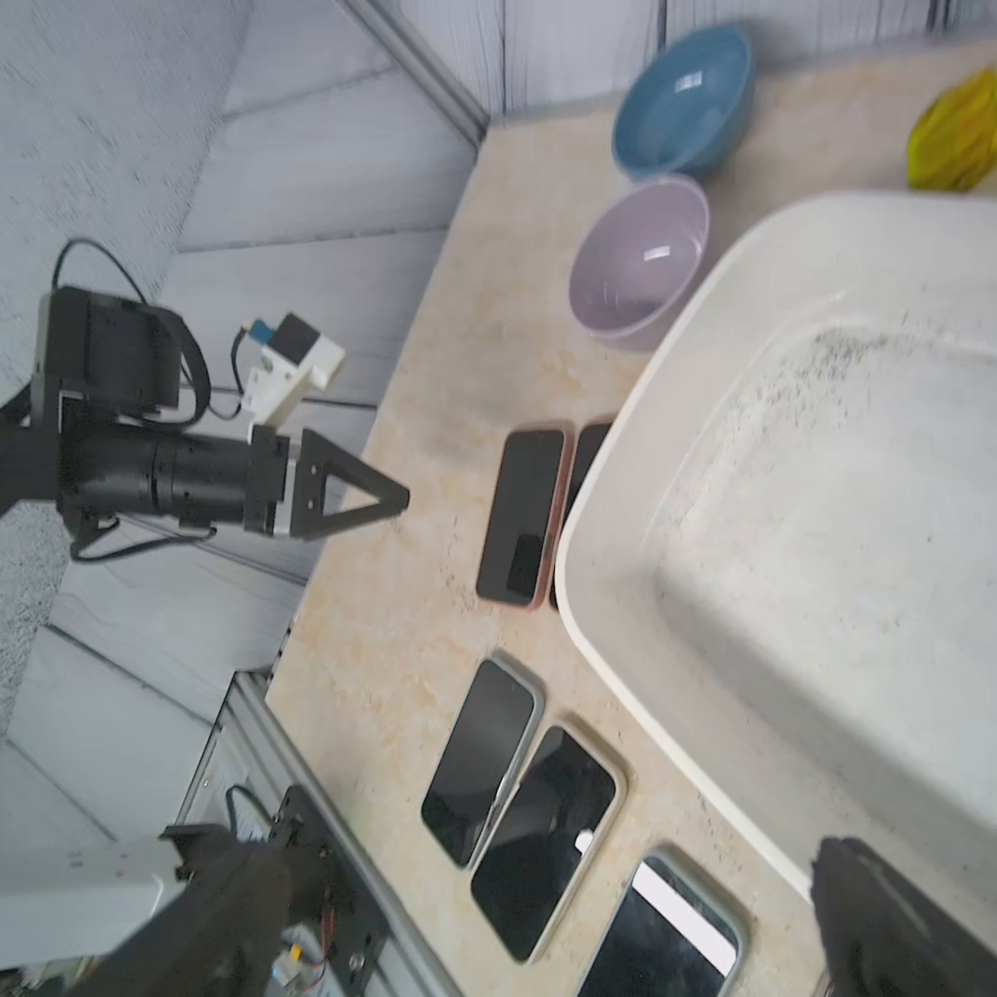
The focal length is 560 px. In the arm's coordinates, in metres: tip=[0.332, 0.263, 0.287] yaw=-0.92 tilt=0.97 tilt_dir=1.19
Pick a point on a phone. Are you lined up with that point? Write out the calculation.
Phone: pixel (498, 721)
Where the gripper would land, going straight down: (857, 765)
Offset right in the image: about -0.256 m
Offset up in the image: about 0.019 m
Image right, in the arm's axes = (cos(yaw), sin(yaw)) = (cos(-0.92), sin(-0.92)) = (0.606, -0.796)
Image up, in the arm's axes = (-sin(yaw), cos(yaw)) = (0.796, 0.606)
Move = offset right * image right + offset up * image up = -0.256 * (0.606, -0.796) + 0.019 * (0.796, 0.606) = (-0.140, 0.215) m
Target = tip + move = (0.332, 0.263) + (-0.140, 0.215) = (0.192, 0.478) m
Length of the move = sqrt((-0.140)^2 + 0.215^2) = 0.257 m
Lined up (within 0.02 m)? 0.257 >= 0.02, so no
